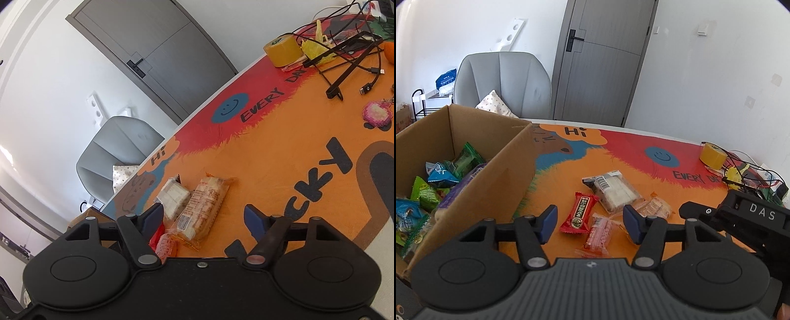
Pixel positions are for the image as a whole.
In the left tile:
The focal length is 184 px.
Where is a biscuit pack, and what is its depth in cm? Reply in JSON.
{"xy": [204, 209], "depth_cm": 20.8}
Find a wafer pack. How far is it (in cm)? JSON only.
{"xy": [174, 197], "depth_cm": 25.8}
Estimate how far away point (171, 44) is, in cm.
150.0
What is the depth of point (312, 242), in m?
0.061
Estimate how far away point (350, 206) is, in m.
0.118
